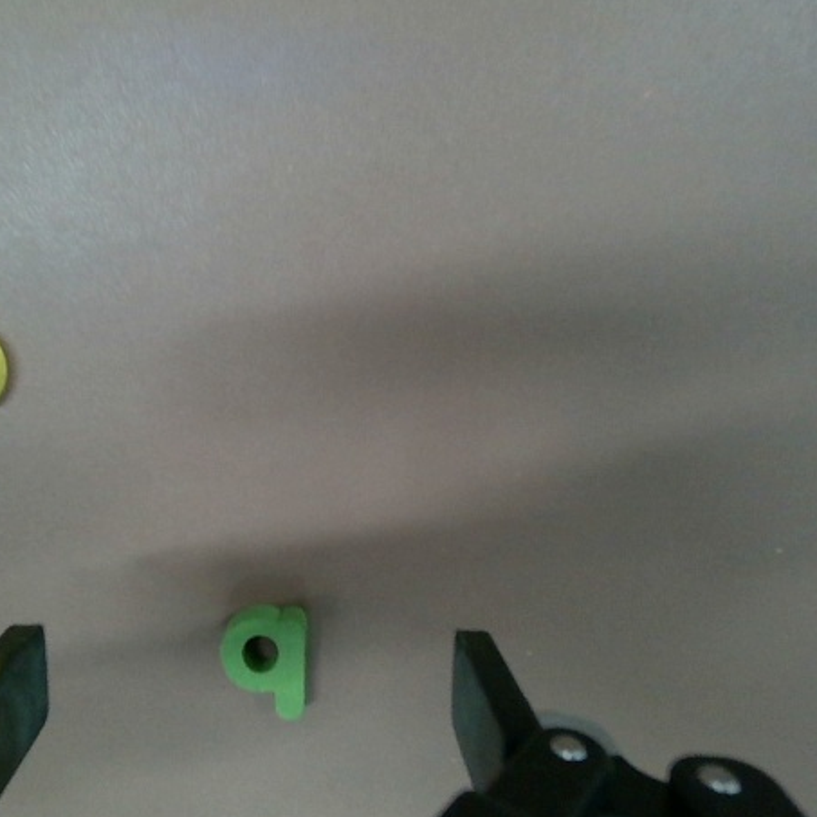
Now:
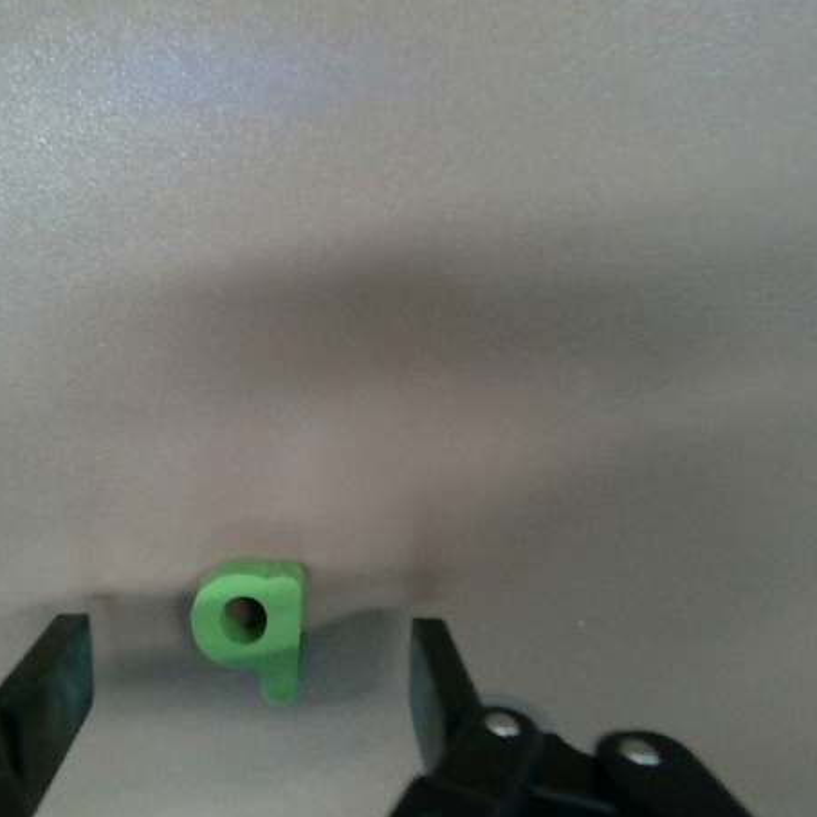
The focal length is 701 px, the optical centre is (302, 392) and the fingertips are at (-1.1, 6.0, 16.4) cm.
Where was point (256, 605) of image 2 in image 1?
[270, 642]
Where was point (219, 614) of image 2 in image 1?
[241, 649]
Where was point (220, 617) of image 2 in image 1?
[243, 652]
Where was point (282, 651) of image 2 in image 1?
[291, 676]
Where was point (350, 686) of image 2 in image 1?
[354, 698]
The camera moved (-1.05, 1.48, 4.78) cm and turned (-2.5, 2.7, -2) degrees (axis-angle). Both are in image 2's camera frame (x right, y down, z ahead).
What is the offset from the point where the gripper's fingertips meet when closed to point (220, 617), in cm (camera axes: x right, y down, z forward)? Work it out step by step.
Same point in image 1: (243, 652)
Lens distortion: small
With the camera's turn undone = (243, 652) rotated by (2.5, -2.7, 2) degrees = (202, 616)
Parallax in x = 202 − 220 = -18 px
Pixels from centre = 202 − 302 = -100 px
Depth = (focal length × move right − pixels from centre × move ahead) / parallax = (701 × (-1.05) − (-100) × 4.78) / (-18) = (-736.05 − (-478)) / (-18) = -258.05 / (-18) = 14.3 cm
Right of the camera = (x − centre x) × depth / focal length = (220 − 302) × 14.3 / 701 = -1.7 cm
Down from the camera = (y − centre y) × depth / focal length = (617 − 392) × 14.3 / 701 = 4.6 cm
Offset = (right, down, depth) − fingertips = (-1.7, 4.6, 14.3) − (-1.1, 6.0, 16.4) = (-0.6, -1.4, -2.1) cm
If I closed now, would that point be between the fingertips? maybe
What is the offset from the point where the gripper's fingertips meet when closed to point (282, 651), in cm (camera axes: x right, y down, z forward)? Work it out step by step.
Same point in image 1: (291, 676)
Lens distortion: small
With the camera's turn undone = (291, 676) rotated by (2.5, -2.7, 2) degrees = (249, 640)
Parallax in x = 249 − 282 = -33 px
Pixels from centre = 249 − 302 = -53 px
Depth = (focal length × move right − pixels from centre × move ahead) / parallax = (701 × (-1.05) − (-53) × 4.78) / (-33) = (-736.05 − (-253.34)) / (-33) = -482.71 / (-33) = 14.6 cm
Right of the camera = (x − centre x) × depth / focal length = (282 − 302) × 14.6 / 701 = -0.4 cm
Down from the camera = (y − centre y) × depth / focal length = (651 − 392) × 14.6 / 701 = 5.4 cm
Offset = (right, down, depth) − fingertips = (-0.4, 5.4, 14.6) − (-1.1, 6.0, 16.4) = (0.7, -0.6, -1.8) cm
If I closed now, would that point be between the fingertips? yes
